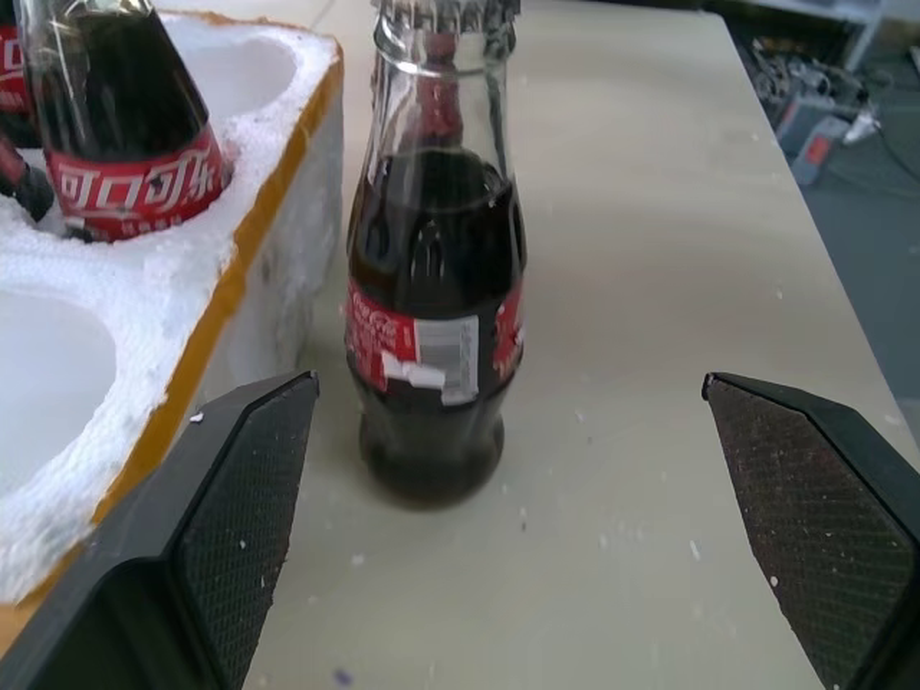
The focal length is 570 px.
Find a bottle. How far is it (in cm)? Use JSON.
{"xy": [436, 230], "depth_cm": 13.8}
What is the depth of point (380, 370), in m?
0.162
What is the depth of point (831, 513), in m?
0.069
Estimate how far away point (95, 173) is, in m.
0.165
